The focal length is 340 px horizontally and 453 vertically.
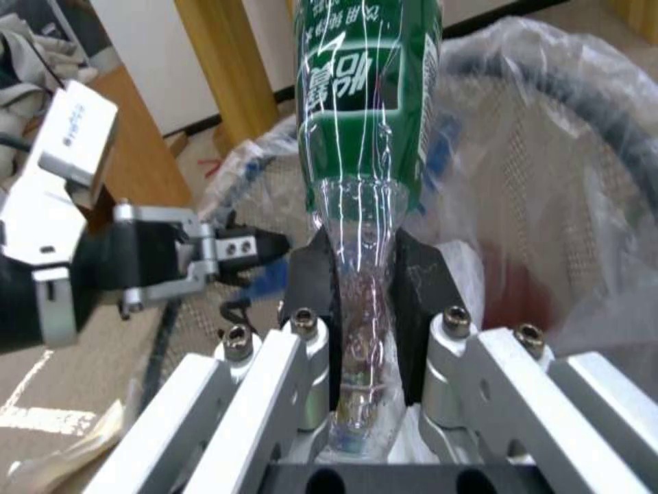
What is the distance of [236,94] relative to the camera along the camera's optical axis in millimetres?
1405

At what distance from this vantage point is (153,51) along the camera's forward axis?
73.30 inches

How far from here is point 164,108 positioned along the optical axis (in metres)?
2.030

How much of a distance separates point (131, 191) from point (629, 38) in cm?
159.7

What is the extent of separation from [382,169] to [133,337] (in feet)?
3.424

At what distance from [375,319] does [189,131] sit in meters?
2.222

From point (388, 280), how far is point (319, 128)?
0.147ft

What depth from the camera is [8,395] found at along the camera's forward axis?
1025mm

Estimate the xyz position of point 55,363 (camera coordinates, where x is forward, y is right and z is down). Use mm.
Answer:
(1033, -864, 271)

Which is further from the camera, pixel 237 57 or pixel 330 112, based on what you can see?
pixel 237 57

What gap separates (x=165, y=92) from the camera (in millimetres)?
1969

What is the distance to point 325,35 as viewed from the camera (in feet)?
0.368

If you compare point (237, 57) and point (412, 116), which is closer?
point (412, 116)

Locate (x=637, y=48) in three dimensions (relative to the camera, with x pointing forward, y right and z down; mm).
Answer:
(864, 797, -389)

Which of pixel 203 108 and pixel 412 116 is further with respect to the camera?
pixel 203 108

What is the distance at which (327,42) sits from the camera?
0.365 ft

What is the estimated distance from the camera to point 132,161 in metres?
1.227

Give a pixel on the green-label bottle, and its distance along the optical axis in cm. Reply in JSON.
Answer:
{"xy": [363, 103], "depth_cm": 10.9}
